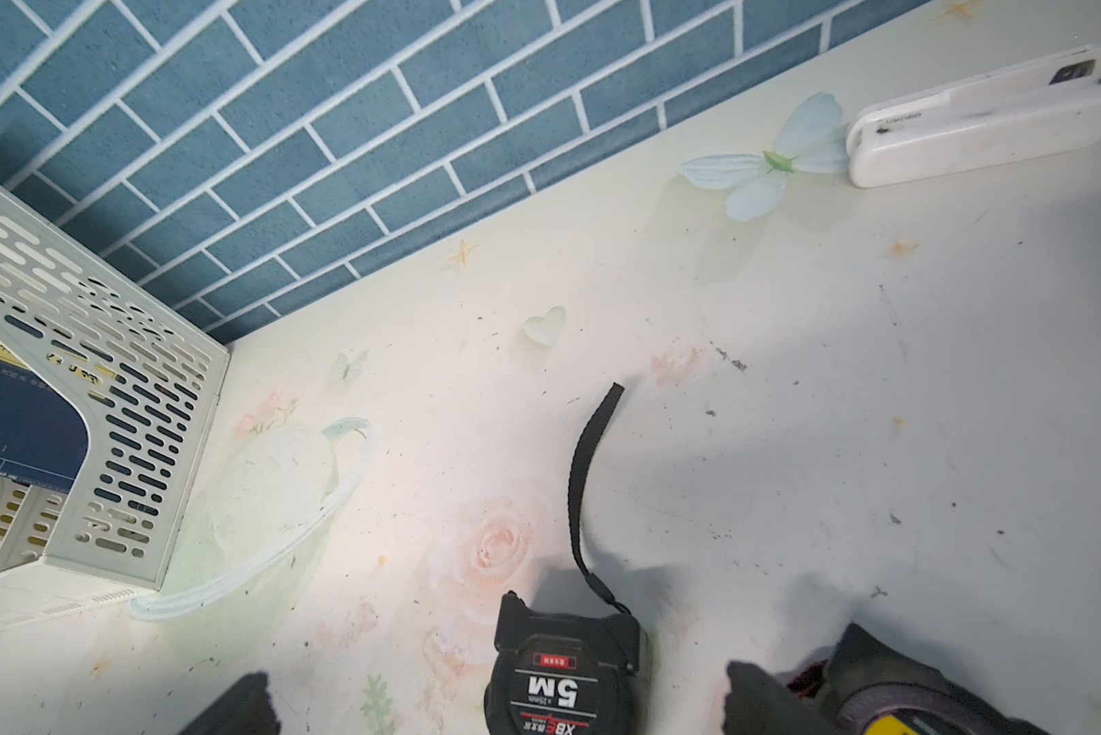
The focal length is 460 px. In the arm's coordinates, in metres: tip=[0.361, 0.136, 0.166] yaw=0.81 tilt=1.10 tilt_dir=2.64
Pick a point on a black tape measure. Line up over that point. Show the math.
Black tape measure: at (569, 683)
Where the gripper would land: (622, 717)
Error right in the picture ≈ -0.020 m
Error up in the picture ≈ 0.012 m
Picture right, in the arm's axes = (cos(yaw), sin(yaw)) = (cos(0.81), sin(0.81)) = (0.689, 0.724)
Picture up, in the arm's axes = (-sin(yaw), cos(yaw)) = (-0.724, 0.689)
Move = error right * picture right + error up * picture up = -0.020 * (0.689, 0.724) + 0.012 * (-0.724, 0.689) = (-0.022, -0.006) m
Target = tip + move = (0.361, 0.136) + (-0.022, -0.006) = (0.339, 0.130) m
Distance to move = sqrt((-0.022)^2 + (-0.006)^2) = 0.023 m
Lined up already (within 0.02 m)? 0.023 >= 0.02, so no
